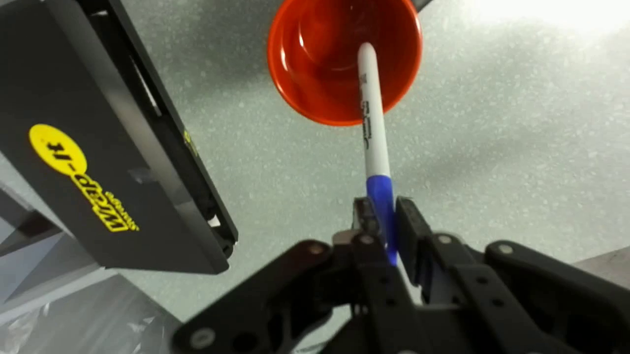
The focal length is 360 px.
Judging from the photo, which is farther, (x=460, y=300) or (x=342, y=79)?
(x=342, y=79)

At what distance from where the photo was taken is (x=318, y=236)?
411 mm

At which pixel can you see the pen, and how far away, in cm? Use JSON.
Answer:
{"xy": [374, 127], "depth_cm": 18.7}

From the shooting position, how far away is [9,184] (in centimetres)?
37.0

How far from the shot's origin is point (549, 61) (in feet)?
0.962

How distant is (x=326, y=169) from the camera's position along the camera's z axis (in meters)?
0.358

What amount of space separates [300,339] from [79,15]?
0.235 meters

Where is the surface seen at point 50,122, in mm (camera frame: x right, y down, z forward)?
(-205, -44, 279)

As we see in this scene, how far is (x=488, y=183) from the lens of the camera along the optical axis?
36.3 centimetres

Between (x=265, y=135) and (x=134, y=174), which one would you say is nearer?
(x=134, y=174)

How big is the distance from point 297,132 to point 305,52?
83mm

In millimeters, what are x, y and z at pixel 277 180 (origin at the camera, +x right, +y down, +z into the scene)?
(-39, 2, 367)

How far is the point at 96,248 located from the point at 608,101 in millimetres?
509

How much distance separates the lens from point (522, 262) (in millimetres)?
112

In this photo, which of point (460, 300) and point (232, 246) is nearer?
point (460, 300)

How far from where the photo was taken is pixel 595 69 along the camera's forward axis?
296 millimetres

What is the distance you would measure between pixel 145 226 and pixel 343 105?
0.222 meters

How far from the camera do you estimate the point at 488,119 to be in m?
0.323
